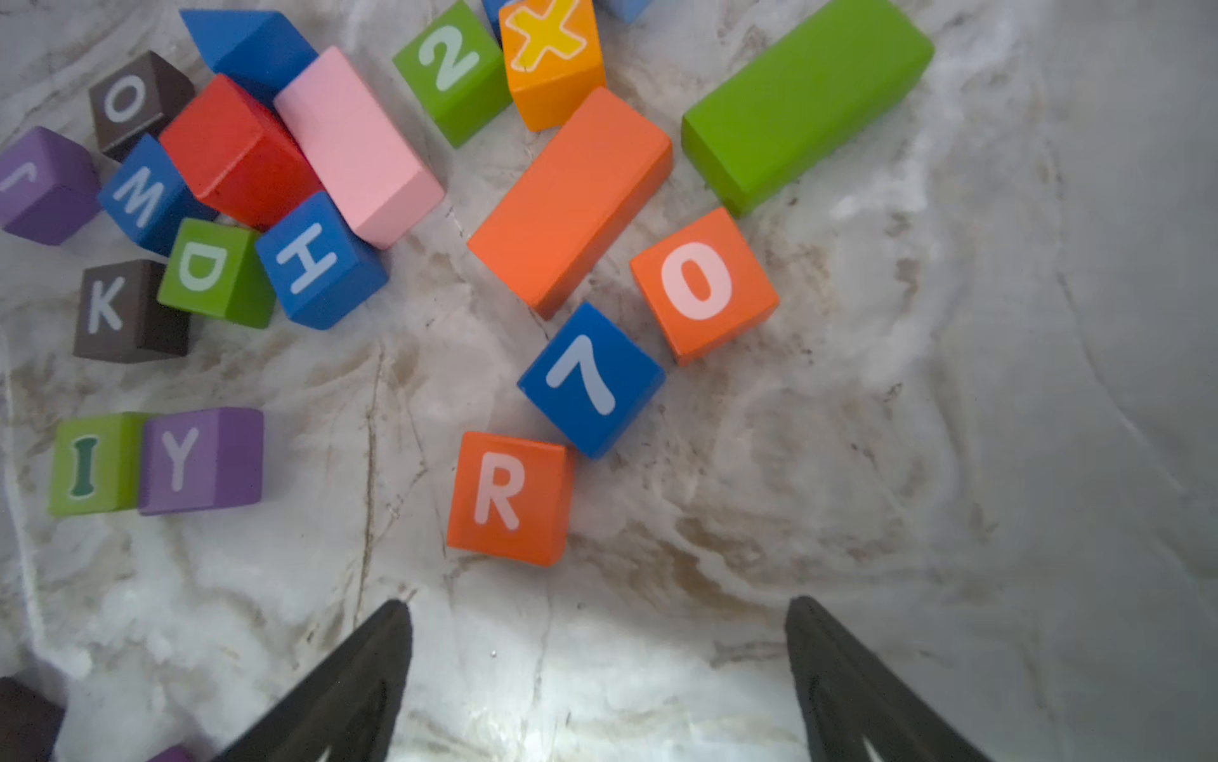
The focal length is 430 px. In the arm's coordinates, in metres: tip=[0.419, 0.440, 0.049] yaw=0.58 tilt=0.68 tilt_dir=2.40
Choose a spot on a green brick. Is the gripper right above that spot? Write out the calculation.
Green brick: at (804, 100)
Spot straight below the gripper: (620, 592)
Gap right in the picture ≈ 0.052 m
Gap up in the picture ≈ 0.121 m
Picture right, in the arm's axes = (cos(yaw), sin(yaw)) = (cos(0.58), sin(0.58)) = (0.836, 0.548)
Picture up, in the arm's axes = (-sin(yaw), cos(yaw)) = (-0.548, 0.836)
Move = gap right × picture right + gap up × picture up = 0.052 × (0.836, 0.548) + 0.121 × (-0.548, 0.836) = (-0.023, 0.130) m
New position = tip + move = (0.419, 0.440) + (-0.023, 0.130) = (0.396, 0.570) m
Length of the move = √((-0.023)² + 0.130²) = 0.132 m
Lined up (within 0.02 m)? 0.132 ≥ 0.02, so no
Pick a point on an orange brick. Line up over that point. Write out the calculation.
Orange brick: at (569, 198)
Spot straight below the gripper: (620, 592)
Gap right in the picture ≈ -0.011 m
Gap up in the picture ≈ 0.102 m
Picture right, in the arm's axes = (cos(yaw), sin(yaw)) = (cos(0.58), sin(0.58)) = (0.836, 0.548)
Picture up, in the arm's axes = (-sin(yaw), cos(yaw)) = (-0.548, 0.836)
Move = gap right × picture right + gap up × picture up = -0.011 × (0.836, 0.548) + 0.102 × (-0.548, 0.836) = (-0.065, 0.079) m
New position = tip + move = (0.419, 0.440) + (-0.065, 0.079) = (0.354, 0.519) m
Length of the move = √((-0.065)² + 0.079²) = 0.102 m
Lined up to begin with (within 0.02 m)? 0.102 ≥ 0.02, so no
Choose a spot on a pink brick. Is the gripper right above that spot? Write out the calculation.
Pink brick: at (356, 144)
Spot straight below the gripper: (620, 592)
Gap right in the picture ≈ -0.080 m
Gap up in the picture ≈ 0.126 m
Picture right, in the arm's axes = (cos(yaw), sin(yaw)) = (cos(0.58), sin(0.58)) = (0.836, 0.548)
Picture up, in the arm's axes = (-sin(yaw), cos(yaw)) = (-0.548, 0.836)
Move = gap right × picture right + gap up × picture up = -0.080 × (0.836, 0.548) + 0.126 × (-0.548, 0.836) = (-0.136, 0.061) m
New position = tip + move = (0.419, 0.440) + (-0.136, 0.061) = (0.283, 0.501) m
Length of the move = √((-0.136)² + 0.061²) = 0.149 m
Lined up (within 0.02 m)? 0.149 ≥ 0.02, so no
